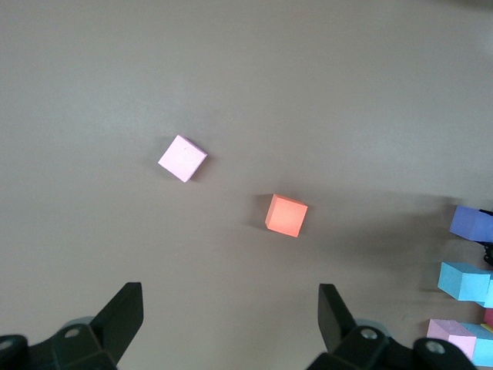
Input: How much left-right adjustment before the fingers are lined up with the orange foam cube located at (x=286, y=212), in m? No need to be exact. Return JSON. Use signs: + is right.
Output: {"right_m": 0.08}
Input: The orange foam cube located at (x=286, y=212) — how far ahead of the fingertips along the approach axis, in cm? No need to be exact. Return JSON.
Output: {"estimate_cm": 39}
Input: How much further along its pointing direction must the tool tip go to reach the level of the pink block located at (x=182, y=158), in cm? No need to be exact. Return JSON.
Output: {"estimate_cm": 38}
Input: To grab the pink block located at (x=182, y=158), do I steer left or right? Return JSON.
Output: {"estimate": "left"}
